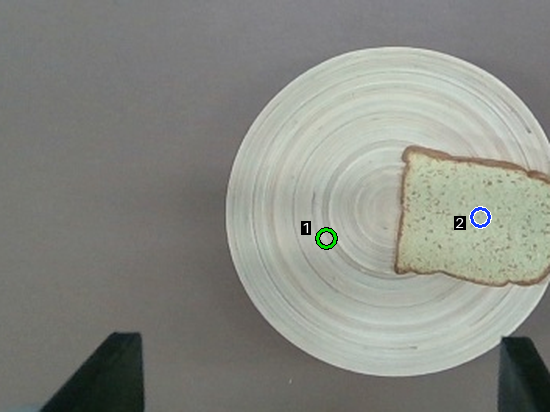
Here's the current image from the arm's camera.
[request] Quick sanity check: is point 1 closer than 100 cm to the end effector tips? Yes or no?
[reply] Yes.
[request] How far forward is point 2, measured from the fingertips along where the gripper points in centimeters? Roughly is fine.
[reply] It's 35 cm.
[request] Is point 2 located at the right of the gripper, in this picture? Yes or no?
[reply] Yes.
